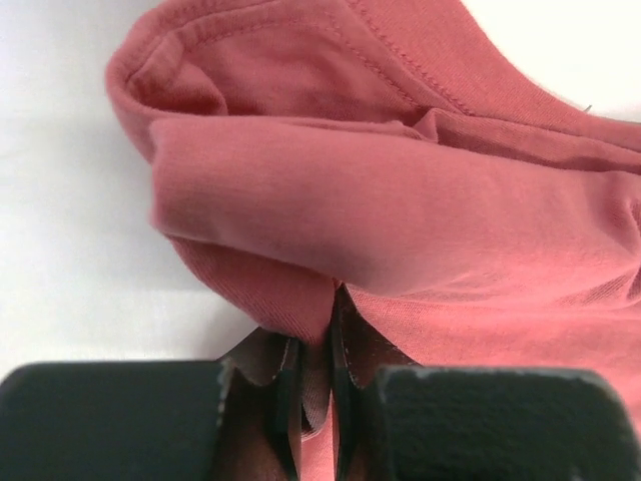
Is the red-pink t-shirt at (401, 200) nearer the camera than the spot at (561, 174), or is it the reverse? red-pink t-shirt at (401, 200)
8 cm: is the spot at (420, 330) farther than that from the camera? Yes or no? yes
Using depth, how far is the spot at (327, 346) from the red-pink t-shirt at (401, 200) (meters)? 0.045
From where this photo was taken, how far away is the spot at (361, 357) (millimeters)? 79
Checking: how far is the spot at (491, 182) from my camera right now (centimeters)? 12.1
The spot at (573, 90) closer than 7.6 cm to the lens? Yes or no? no
